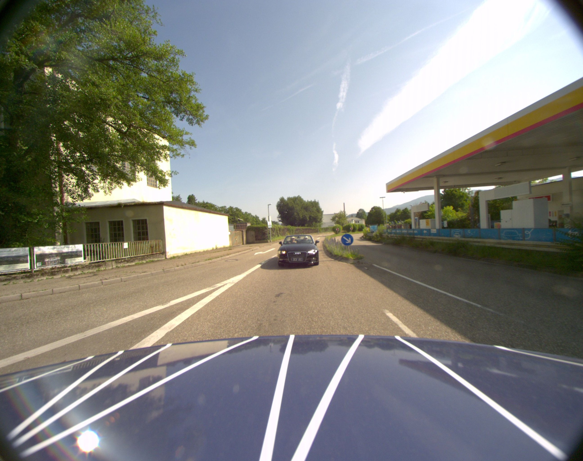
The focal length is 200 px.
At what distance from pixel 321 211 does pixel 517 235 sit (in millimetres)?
62750

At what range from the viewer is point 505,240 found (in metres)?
9.00

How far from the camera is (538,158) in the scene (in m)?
11.2

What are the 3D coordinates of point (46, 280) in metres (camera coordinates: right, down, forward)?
(-8.23, 1.60, 6.84)

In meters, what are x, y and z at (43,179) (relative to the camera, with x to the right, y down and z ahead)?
(-9.24, -1.95, 7.58)

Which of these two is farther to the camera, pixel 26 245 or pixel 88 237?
pixel 88 237

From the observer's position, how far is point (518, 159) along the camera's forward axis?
1102cm

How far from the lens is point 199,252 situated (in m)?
16.1

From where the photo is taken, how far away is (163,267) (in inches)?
388

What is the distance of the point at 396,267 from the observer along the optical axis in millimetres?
8480

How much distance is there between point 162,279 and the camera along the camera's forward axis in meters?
7.89

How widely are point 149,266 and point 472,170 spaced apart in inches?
766

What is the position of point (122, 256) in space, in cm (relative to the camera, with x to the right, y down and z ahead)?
(-1048, 145, 1258)

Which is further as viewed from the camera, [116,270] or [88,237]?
[88,237]

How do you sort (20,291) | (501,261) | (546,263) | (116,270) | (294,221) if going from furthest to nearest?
(294,221) > (116,270) > (501,261) > (546,263) > (20,291)

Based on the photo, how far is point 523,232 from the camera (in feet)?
27.1

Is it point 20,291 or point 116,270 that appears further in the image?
point 116,270

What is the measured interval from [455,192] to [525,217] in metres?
45.6

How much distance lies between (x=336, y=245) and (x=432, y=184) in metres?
10.7

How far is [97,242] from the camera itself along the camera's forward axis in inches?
574

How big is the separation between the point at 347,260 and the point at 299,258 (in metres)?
2.38

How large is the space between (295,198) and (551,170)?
60.3 meters

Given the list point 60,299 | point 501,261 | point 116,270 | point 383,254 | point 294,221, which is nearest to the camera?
point 60,299
